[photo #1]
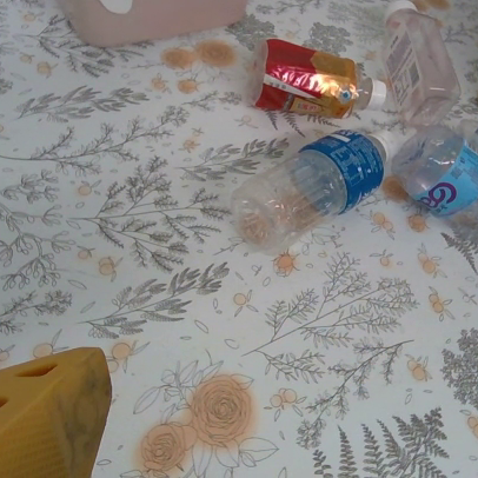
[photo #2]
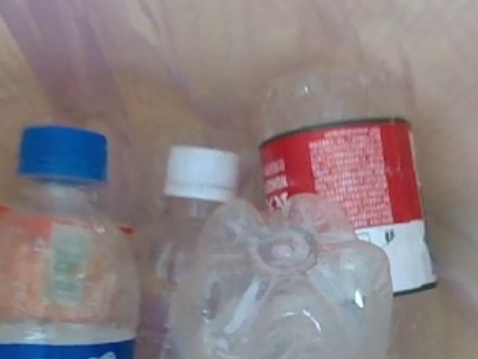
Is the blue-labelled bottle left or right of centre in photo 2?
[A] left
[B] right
A
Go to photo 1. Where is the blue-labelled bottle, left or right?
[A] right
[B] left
A
